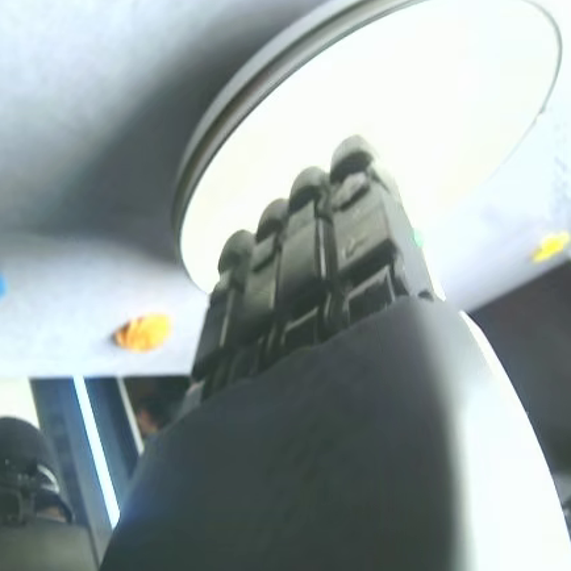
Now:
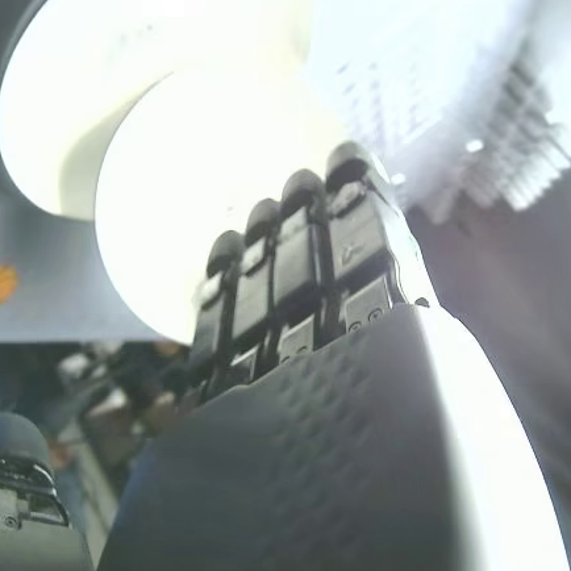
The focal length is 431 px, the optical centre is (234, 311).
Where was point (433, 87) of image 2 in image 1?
out of view
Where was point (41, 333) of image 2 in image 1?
[184, 368]
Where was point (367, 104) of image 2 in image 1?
out of view
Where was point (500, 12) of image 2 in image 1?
out of view
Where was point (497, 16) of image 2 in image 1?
out of view
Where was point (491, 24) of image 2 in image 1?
out of view
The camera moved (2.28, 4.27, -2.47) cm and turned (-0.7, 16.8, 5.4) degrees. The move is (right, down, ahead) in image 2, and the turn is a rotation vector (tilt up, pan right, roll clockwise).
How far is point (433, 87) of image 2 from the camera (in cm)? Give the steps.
Match in image 1: out of view, so can't triangulate
Estimated depth ~ 47.5 cm
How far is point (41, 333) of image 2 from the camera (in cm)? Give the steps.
Match in image 1: (184, 368)
Lens distortion: small
Without the rotation = (184, 368) rotated by (0.7, -16.8, -5.4) degrees = (54, 378)
Disparity in y = 378 - 333 = 45 px
Pixels from centre = 378 - 311 = 67 px
Depth = (focal length * move down - pixels from centre * move ahead) / disparity = (431 * 4.27 - 67 * (-2.47)) / 45 = (1840.37 - (-165.49)) / 45 = 2005.86 / 45 = 44.6 cm
